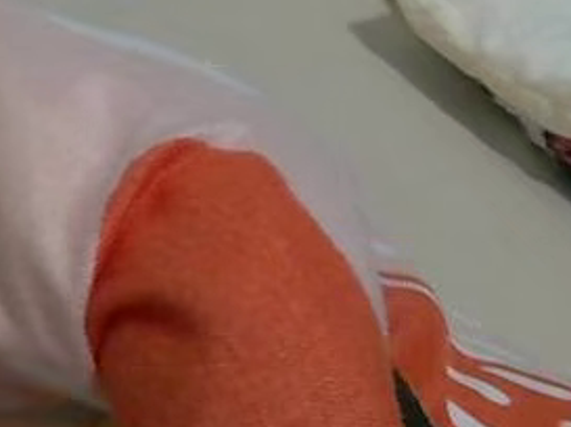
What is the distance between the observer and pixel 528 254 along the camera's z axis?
0.590 metres

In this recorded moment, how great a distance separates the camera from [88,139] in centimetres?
7.1

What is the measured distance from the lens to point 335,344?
0.211 ft

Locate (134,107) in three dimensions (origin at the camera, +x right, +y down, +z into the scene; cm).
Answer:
(-1.3, -0.9, 7.3)

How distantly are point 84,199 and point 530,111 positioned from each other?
23.51 inches

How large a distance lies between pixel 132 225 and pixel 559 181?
0.614m

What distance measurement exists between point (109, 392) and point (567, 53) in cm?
61.4

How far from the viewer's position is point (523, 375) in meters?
0.162

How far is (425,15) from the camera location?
665 mm

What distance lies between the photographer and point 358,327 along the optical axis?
0.218 feet

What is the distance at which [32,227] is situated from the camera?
0.070 metres

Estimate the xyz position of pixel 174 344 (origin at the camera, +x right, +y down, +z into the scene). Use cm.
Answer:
(-0.8, 1.0, 6.4)

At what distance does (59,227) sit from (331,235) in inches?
0.88

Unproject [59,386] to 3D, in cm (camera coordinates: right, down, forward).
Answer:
(-2.0, 1.5, 7.5)

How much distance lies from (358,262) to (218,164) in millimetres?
16

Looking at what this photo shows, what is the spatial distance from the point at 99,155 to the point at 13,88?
0.43 inches

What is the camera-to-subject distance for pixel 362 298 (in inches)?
2.68

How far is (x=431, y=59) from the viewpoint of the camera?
711mm
